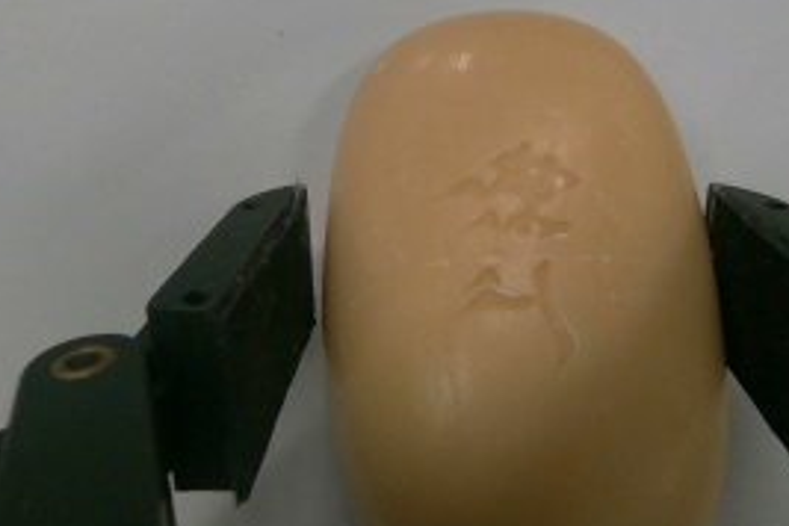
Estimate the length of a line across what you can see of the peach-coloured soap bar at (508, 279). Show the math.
Physical span ≈ 5.0 cm
Endpoints: (326, 279), (710, 279)
Span in the image = 710 - 326 = 384 px
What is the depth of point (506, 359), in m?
0.07
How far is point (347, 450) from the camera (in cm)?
7.8
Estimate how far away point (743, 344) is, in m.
0.09
